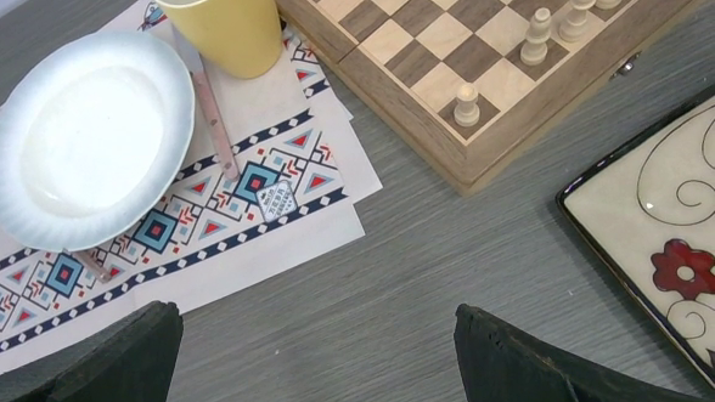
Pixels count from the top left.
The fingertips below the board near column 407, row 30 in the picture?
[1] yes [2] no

1

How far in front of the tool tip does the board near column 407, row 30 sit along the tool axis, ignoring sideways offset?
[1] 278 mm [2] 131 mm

1

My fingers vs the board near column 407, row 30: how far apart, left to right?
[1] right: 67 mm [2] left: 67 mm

1

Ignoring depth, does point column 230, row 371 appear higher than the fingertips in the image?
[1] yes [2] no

2

